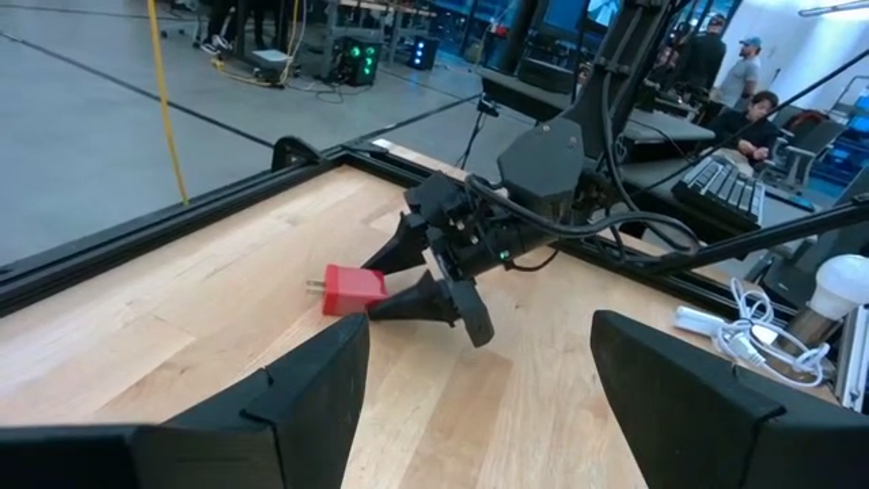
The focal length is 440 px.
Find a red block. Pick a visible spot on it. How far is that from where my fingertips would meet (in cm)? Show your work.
Where the fingertips would meet: at (478, 326), depth ≈ 11.0 cm
Red block: at (355, 288), depth ≈ 40.4 cm
Forward = object depth - fingertip depth = 40.4 - 11.0 = 29.4 cm
Right of the fingertips ≈ -8.6 cm
Down from the fingertips ≈ 1.7 cm
Straight-line distance = √(forward² + right² + down²) = √(29.4² + (-8.6)² + 1.7²) = 30.7 cm
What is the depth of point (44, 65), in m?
2.920
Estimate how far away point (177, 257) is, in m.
0.410
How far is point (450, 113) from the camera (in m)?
4.437
